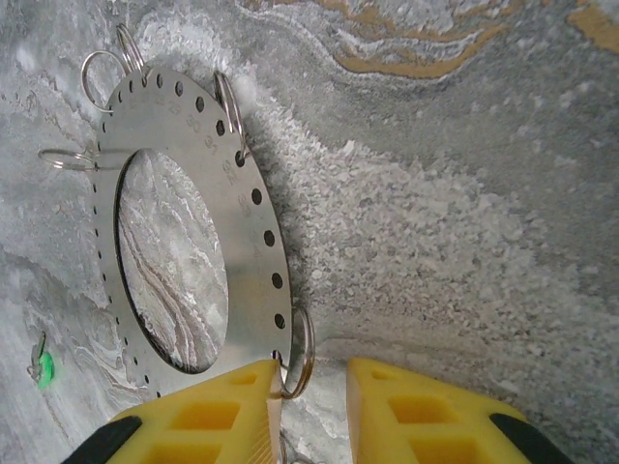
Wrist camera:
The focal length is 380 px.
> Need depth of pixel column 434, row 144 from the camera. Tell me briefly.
Pixel column 434, row 144 sits 2.9 inches from the camera.
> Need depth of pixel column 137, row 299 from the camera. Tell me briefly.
Pixel column 137, row 299 sits 6.7 inches from the camera.
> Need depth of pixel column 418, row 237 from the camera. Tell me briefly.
Pixel column 418, row 237 sits 3.1 inches from the camera.
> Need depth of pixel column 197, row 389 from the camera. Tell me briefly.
Pixel column 197, row 389 sits 2.9 inches from the camera.
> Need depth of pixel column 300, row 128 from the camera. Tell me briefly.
Pixel column 300, row 128 sits 3.7 inches from the camera.
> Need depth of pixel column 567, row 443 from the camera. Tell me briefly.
Pixel column 567, row 443 sits 2.6 inches from the camera.
